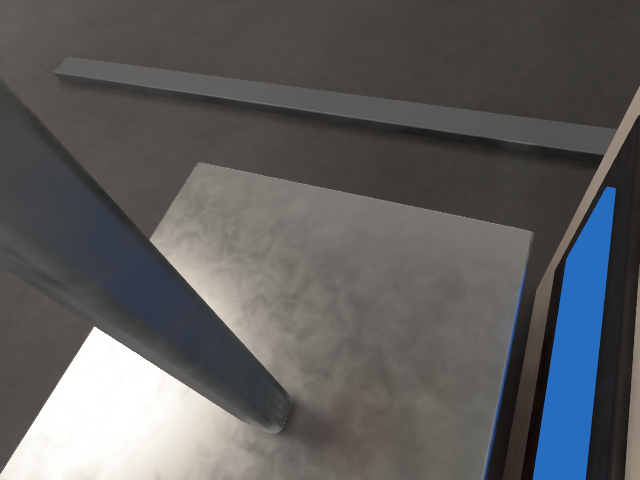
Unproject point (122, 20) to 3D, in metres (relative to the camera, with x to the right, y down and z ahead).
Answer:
(-1.279, -1.421, 3.015)

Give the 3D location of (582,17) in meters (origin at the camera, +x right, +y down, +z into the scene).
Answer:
(1.292, -1.095, 2.292)

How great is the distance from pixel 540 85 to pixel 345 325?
170.3 centimetres

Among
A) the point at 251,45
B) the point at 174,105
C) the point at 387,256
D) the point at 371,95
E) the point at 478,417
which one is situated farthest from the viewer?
the point at 251,45

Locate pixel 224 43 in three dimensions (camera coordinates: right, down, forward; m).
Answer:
(-0.551, -1.134, 2.689)

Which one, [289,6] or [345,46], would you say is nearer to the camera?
[345,46]

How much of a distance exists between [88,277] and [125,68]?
8.634ft

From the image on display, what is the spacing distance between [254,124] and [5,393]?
152.7cm

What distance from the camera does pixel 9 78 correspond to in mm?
2880

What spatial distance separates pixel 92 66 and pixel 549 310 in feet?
8.86

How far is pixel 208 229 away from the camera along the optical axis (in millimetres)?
1186

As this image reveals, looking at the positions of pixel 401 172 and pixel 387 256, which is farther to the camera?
pixel 401 172

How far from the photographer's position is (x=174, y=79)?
2.49 m

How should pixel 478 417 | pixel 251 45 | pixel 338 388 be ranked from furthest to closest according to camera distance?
1. pixel 251 45
2. pixel 338 388
3. pixel 478 417

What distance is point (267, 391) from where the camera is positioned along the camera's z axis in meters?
0.77

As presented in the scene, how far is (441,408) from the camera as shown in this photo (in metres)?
0.87

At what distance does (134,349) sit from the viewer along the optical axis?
530 mm

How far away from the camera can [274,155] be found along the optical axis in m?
2.15

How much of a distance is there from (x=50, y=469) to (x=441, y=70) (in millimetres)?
2167

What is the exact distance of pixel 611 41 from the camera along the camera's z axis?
7.125 feet

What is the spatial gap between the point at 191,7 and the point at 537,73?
2113 millimetres

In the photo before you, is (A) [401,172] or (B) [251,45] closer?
(A) [401,172]

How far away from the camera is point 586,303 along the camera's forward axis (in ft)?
2.37
